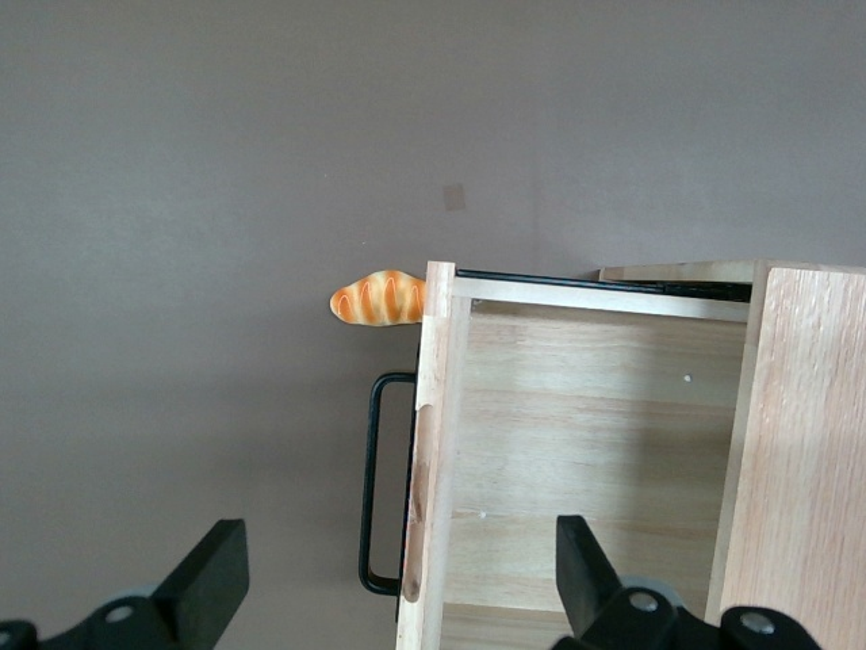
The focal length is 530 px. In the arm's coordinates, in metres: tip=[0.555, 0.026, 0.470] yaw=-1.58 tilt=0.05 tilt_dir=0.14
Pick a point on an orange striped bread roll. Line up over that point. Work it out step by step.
Orange striped bread roll: pixel (383, 298)
Spot straight below the gripper: (418, 388)
Gap right in the picture: about -0.048 m
Gap up in the picture: about 0.043 m
Picture right, in the arm's axes = (cos(yaw), sin(yaw)) = (cos(-1.58), sin(-1.58)) = (-0.009, -1.000)
Picture up, in the arm's axes = (-sin(yaw), cos(yaw)) = (1.000, -0.009)
Move = gap right * picture right + gap up * picture up = -0.048 * (-0.009, -1.000) + 0.043 * (1.000, -0.009) = (0.043, 0.048) m
New position = tip + move = (0.555, 0.026) + (0.043, 0.048) = (0.598, 0.074) m
Distance to move = sqrt(0.043^2 + 0.048^2) = 0.064 m
Lined up already (within 0.02 m)? 0.064 >= 0.02, so no
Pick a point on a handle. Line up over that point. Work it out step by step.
Handle: pixel (383, 585)
Spot straight below the gripper: (418, 388)
Gap right in the picture: about -0.030 m
Gap up in the picture: about -0.158 m
Picture right, in the arm's axes = (cos(yaw), sin(yaw)) = (cos(-1.58), sin(-1.58)) = (-0.009, -1.000)
Picture up, in the arm's axes = (-sin(yaw), cos(yaw)) = (1.000, -0.009)
Move = gap right * picture right + gap up * picture up = -0.030 * (-0.009, -1.000) + (-0.158) * (1.000, -0.009) = (-0.158, 0.031) m
New position = tip + move = (0.555, 0.026) + (-0.158, 0.031) = (0.397, 0.057) m
Distance to move = sqrt((-0.158)^2 + 0.031^2) = 0.161 m
Lined up already (within 0.02 m)? 0.161 >= 0.02, so no
